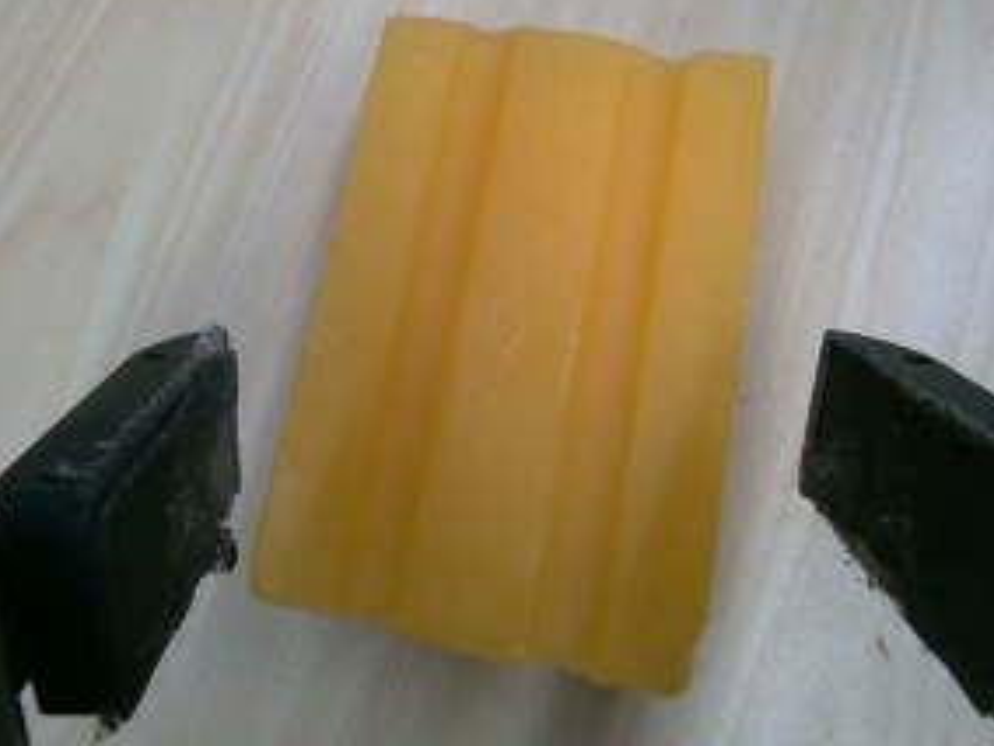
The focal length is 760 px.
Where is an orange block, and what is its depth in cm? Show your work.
Location: (519, 344)
Endpoints: (470, 653), (559, 32)
Span in pixels = √((559 - 470)² + (653 - 32)²) = 627 px
Actual span ≈ 10.4 cm
Distance from the camera = focal length · actual span / span in pixels = 760 · 10.4 / 627 = 12.6 cm
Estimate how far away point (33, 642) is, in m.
0.066
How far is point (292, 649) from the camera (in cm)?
14.5
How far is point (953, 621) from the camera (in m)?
0.073
